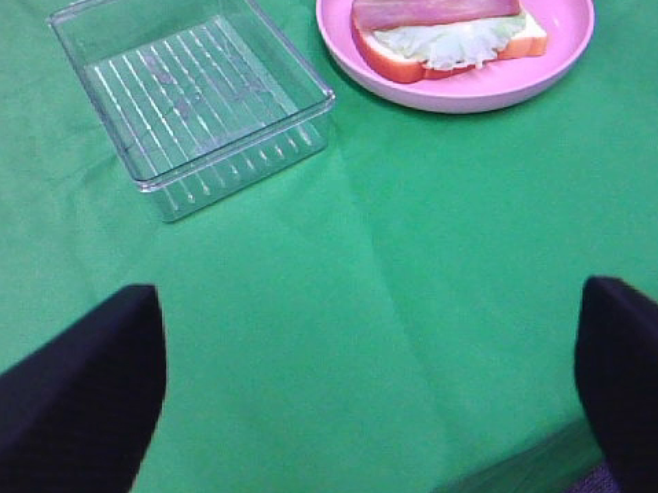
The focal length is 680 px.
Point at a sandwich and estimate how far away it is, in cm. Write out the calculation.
Pixel: (440, 21)
Edge pixels: (355, 41), (519, 2)
Size in pixels = sqrt((519 - 355)^2 + (41 - 2)^2) = 169 px
Actual size: about 12.9 cm
Distance = focal length * actual size / size in pixels = 680 * 12.9 / 169 = 51.9 cm
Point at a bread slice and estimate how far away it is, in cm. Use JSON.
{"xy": [393, 66], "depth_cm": 49.4}
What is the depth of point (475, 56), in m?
0.49
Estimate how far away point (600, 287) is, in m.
0.11
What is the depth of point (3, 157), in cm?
46.6
